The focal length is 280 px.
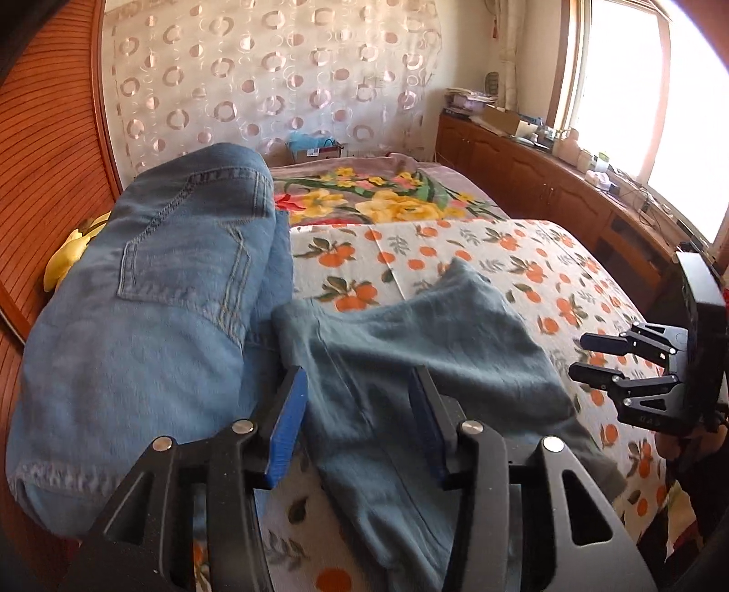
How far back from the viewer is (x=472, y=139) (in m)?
1.41

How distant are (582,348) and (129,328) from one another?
0.33 metres

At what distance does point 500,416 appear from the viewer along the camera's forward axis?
0.484ft

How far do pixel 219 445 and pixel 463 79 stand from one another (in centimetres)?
222.5

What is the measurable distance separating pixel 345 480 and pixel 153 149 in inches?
73.63

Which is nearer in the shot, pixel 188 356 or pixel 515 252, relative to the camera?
pixel 188 356

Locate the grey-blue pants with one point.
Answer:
(410, 364)

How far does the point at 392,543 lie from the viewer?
0.341ft

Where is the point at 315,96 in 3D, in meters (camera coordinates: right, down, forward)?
(-0.250, -1.252, 1.328)

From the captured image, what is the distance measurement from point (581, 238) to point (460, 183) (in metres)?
0.63

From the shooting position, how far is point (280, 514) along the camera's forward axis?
0.12 meters

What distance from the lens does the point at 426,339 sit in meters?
0.18

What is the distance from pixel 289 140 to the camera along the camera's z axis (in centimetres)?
147.3

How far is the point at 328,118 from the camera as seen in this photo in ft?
4.75

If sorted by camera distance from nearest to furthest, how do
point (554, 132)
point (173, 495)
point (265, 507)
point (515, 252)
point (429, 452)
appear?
1. point (173, 495)
2. point (429, 452)
3. point (265, 507)
4. point (515, 252)
5. point (554, 132)

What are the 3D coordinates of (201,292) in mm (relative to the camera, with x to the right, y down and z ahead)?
(-68, -6, 110)

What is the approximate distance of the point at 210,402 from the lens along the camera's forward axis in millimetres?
93

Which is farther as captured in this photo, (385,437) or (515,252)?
(515,252)
